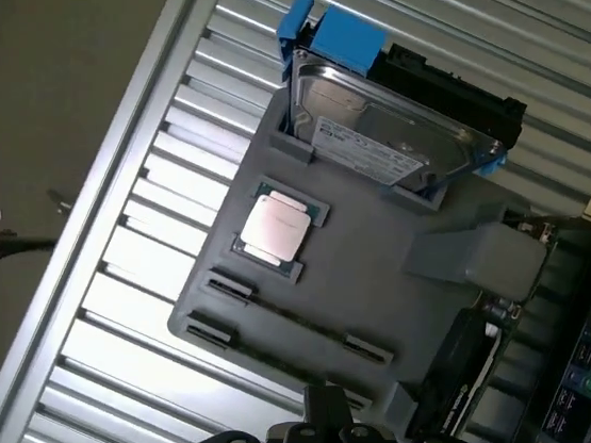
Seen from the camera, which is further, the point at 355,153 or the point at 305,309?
the point at 305,309

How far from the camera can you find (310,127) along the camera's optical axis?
25.3 cm

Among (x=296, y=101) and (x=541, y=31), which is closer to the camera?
(x=296, y=101)

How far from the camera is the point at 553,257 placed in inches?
13.00

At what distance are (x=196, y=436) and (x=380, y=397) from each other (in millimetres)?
145

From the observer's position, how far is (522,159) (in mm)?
336

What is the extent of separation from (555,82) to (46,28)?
1374 mm

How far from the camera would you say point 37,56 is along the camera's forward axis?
122.6cm

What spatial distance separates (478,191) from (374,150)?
13.1 centimetres

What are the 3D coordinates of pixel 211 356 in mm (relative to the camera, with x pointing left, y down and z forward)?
(65, 104, 318)

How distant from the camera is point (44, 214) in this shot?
3.871ft

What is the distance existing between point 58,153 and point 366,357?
119.7cm

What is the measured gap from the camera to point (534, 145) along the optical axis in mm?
337

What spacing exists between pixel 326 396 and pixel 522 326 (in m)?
0.254

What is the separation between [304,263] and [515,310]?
14.5cm

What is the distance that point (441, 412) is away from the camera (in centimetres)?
24.5

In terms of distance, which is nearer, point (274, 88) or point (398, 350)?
point (398, 350)

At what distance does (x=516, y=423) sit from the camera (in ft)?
1.048

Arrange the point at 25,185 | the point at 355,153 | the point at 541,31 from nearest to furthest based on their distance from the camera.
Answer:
the point at 355,153 → the point at 541,31 → the point at 25,185

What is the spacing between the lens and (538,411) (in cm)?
30.4

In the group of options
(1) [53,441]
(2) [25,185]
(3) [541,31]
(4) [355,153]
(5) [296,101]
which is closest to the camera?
(5) [296,101]

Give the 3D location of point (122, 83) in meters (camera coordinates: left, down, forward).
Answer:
(0.495, -0.395, 1.208)

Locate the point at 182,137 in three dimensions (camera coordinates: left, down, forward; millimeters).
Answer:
(89, -66, 332)
